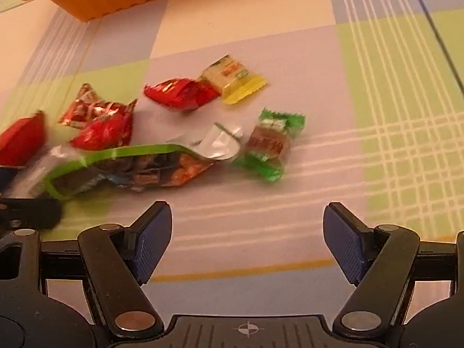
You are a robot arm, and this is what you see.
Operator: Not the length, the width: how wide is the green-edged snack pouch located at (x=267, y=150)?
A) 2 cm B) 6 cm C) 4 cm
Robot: A)
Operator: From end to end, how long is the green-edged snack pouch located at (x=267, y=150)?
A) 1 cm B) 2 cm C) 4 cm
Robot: C)
